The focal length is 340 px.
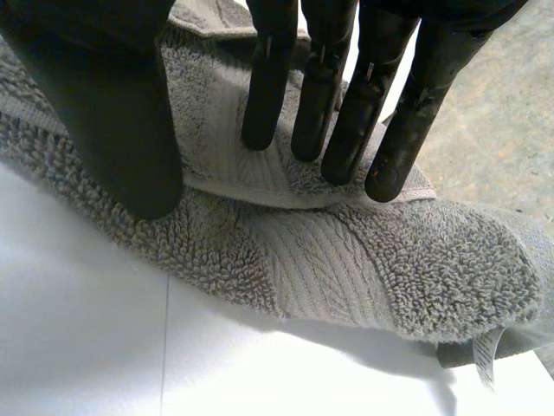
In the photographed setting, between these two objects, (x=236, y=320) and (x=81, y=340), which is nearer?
(x=81, y=340)

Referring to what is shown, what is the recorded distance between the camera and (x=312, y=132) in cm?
14.6

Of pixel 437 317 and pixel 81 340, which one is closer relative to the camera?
pixel 81 340

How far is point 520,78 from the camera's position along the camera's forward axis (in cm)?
61.6

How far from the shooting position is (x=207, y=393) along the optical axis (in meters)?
0.091

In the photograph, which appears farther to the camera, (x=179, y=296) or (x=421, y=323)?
(x=421, y=323)

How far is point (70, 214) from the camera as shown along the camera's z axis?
9.4 cm

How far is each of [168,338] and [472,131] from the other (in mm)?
713

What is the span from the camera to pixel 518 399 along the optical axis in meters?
0.271

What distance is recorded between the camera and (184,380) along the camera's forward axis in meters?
0.089

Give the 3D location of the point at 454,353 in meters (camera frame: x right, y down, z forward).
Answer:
(0.102, 0.084, 0.191)

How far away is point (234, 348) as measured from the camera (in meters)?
0.105

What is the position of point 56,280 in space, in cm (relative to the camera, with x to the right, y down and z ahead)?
(-5.2, 1.8, 8.1)

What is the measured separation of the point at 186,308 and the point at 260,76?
9.5cm

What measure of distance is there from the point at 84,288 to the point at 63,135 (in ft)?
0.158

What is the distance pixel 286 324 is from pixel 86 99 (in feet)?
0.328

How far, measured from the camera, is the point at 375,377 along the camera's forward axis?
147 millimetres
